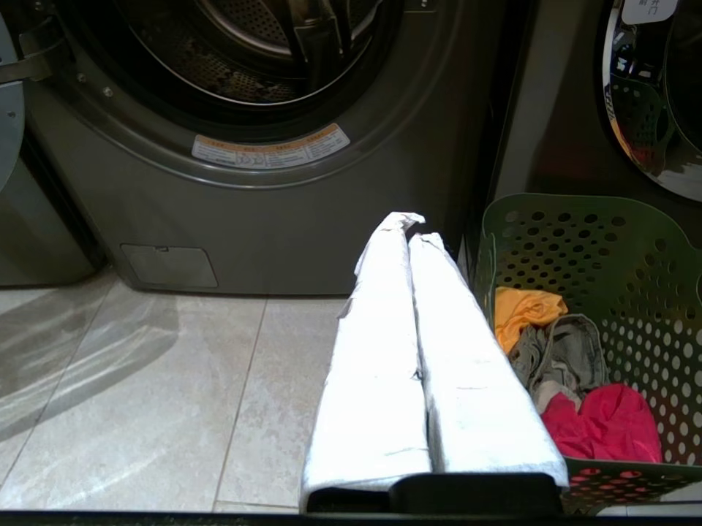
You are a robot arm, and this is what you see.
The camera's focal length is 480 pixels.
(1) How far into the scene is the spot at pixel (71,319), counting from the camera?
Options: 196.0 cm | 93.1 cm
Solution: 93.1 cm
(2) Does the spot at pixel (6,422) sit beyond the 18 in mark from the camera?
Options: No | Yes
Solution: Yes
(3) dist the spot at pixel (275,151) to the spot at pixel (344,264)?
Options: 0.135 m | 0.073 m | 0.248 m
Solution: 0.248 m
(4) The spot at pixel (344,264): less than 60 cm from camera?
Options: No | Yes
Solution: No
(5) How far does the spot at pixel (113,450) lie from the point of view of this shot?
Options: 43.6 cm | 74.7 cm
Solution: 74.7 cm
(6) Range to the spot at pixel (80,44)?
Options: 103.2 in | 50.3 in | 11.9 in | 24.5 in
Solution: 24.5 in
